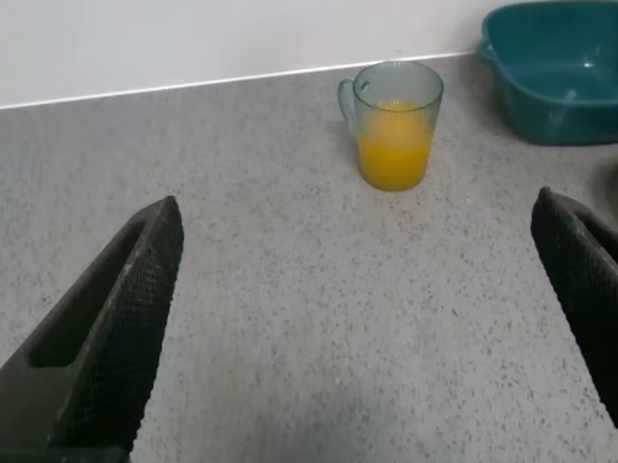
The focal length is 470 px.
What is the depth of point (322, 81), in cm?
64.8
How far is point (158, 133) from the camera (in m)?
0.597
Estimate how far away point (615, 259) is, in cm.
9.6
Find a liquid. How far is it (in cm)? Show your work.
Pixel: (395, 139)
Edges: (358, 146), (430, 146)
Apparent size = 430 - 358 = 72 px
Real size ≈ 7.0 cm
Distance = focal length · real size / apparent size = 470 · 7.0 / 72 = 45.7 cm
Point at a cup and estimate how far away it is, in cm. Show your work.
Pixel: (392, 97)
Edges: (390, 62), (390, 190)
Apparent size = 190 - 62 = 128 px
Real size ≈ 12.9 cm
Distance = focal length · real size / apparent size = 470 · 12.9 / 128 = 47.4 cm
